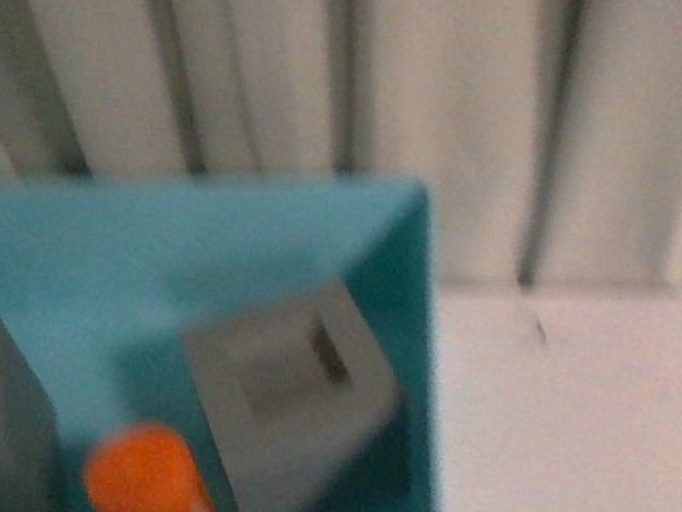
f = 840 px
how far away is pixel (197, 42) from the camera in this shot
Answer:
Its depth is about 436 mm.
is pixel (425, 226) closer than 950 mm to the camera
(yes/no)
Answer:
yes
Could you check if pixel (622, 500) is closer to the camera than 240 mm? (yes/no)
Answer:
no
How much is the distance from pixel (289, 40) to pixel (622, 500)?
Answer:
I get 295 mm.
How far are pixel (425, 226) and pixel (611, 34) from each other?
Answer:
The distance is about 137 mm.
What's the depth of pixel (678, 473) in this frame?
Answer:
Somewhere near 438 mm.
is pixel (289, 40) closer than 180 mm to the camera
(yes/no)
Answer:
no
